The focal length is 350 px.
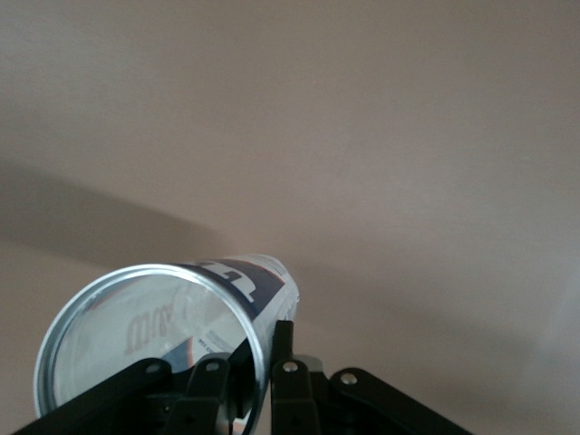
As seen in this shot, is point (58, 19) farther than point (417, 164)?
No

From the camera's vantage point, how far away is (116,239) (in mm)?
391

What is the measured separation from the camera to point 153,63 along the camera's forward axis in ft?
1.20

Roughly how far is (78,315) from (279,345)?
0.09m

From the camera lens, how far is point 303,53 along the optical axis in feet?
1.29

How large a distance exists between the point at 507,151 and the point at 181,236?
43.7 centimetres

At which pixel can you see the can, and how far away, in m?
(231,280), 0.151 m

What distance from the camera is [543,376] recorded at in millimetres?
565

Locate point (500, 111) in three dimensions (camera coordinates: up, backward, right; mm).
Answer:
(144, -456, 272)

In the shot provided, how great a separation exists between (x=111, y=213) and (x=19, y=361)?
7.95 inches

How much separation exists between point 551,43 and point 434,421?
0.55 meters

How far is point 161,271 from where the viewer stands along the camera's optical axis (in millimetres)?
139

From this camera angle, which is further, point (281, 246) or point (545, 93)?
point (545, 93)

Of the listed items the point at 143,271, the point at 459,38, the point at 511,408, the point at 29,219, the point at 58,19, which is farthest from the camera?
the point at 511,408

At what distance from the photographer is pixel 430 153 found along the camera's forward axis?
0.45 meters

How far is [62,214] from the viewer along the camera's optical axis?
37.5cm

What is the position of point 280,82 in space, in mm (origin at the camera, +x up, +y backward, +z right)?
(156, -394, -14)

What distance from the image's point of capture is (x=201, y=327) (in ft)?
0.74
